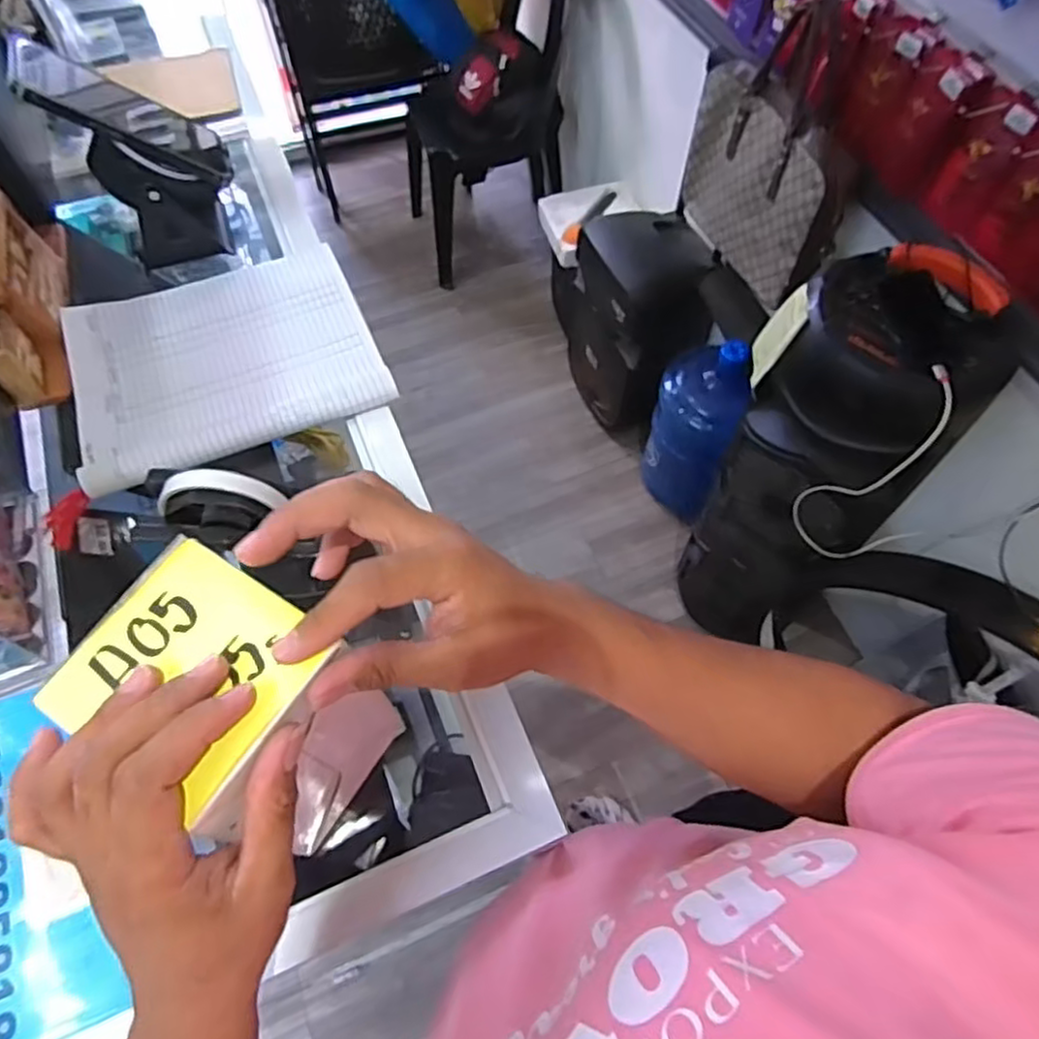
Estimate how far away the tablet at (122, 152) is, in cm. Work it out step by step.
Opposite edges: (13, 34), (187, 262)
Physical size ~ 25.6 cm
Apparent size = sqrt((187 - 13)**2 + (262 - 34)**2) = 287 px
Focal length ~ 680 px
Depth = focal length * physical size / apparent size = 680 * 25.6 / 287 = 60.7 cm
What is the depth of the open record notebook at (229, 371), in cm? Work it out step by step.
Opposite edges: (75, 409), (362, 315)
Physical size ~ 26.3 cm
Apparent size = sqrt((362 - 75)**2 + (409 - 315)**2) = 302 px
Depth = focal length * physical size / apparent size = 680 * 26.3 / 302 = 59.2 cm
